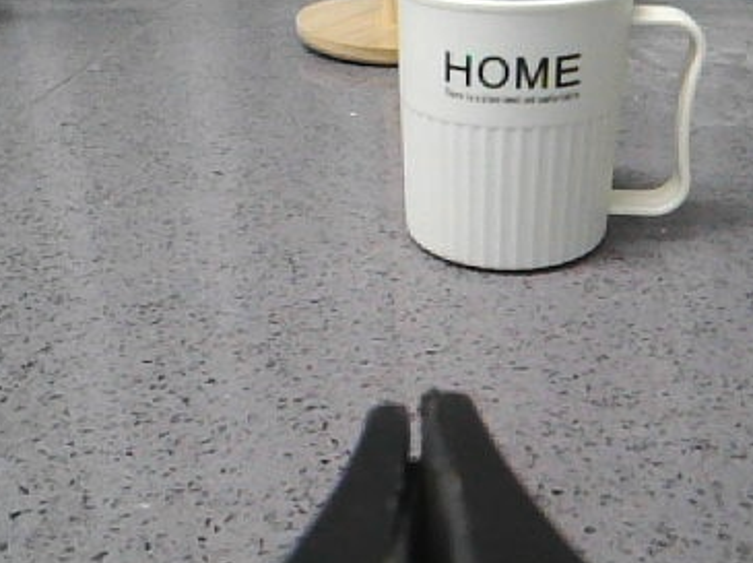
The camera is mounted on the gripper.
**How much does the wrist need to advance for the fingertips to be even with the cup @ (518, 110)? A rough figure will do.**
8 inches forward.

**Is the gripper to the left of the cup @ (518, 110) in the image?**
Yes

